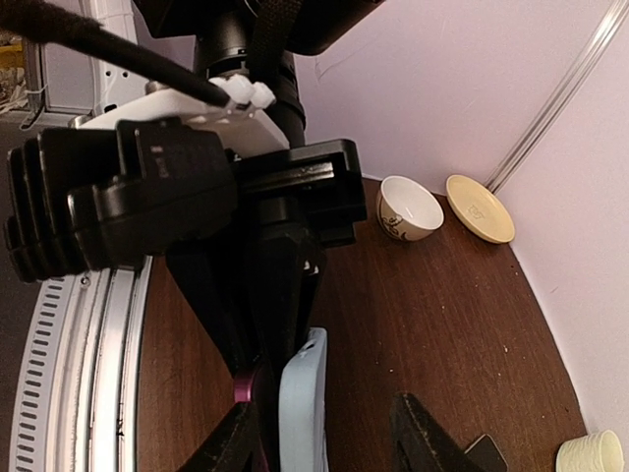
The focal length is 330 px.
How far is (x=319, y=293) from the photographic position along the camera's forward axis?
0.419 meters

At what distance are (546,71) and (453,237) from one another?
0.428 meters

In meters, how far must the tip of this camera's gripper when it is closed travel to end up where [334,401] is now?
0.271

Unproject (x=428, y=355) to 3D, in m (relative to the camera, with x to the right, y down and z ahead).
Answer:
(0.148, 0.164, 0.413)

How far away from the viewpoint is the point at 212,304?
11.8cm

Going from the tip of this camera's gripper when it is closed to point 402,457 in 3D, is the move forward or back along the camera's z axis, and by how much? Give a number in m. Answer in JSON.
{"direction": "back", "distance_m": 0.017}

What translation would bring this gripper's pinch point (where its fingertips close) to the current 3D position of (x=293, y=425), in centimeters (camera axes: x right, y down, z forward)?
(-1.0, 0.7, 0.3)

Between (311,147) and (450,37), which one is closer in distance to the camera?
(311,147)

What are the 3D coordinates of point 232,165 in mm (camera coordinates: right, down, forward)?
(-32, -25, 118)

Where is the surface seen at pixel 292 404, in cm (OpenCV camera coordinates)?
(-0.9, 5.5, 9.7)

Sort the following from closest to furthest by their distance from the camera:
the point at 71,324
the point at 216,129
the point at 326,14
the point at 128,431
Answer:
1. the point at 216,129
2. the point at 326,14
3. the point at 128,431
4. the point at 71,324

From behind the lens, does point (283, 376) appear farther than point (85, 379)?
No

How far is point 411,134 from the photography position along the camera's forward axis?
2.107ft

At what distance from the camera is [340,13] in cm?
11.0

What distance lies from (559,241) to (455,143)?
0.316 meters

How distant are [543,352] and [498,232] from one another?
28.0 cm

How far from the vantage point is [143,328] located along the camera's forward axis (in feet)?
1.003

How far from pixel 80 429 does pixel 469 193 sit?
31.94 inches

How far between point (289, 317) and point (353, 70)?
513 millimetres

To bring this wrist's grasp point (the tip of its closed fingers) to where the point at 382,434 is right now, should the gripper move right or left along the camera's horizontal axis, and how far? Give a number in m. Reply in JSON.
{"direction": "right", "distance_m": 0.069}

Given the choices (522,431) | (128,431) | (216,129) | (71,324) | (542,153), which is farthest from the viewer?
(542,153)

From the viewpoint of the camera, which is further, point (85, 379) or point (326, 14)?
point (85, 379)

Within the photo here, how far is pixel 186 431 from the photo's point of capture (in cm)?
25.8

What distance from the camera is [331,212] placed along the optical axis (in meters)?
0.133

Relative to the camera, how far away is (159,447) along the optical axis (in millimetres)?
237

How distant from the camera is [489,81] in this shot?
1.833 ft

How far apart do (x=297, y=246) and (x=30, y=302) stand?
1.137 feet
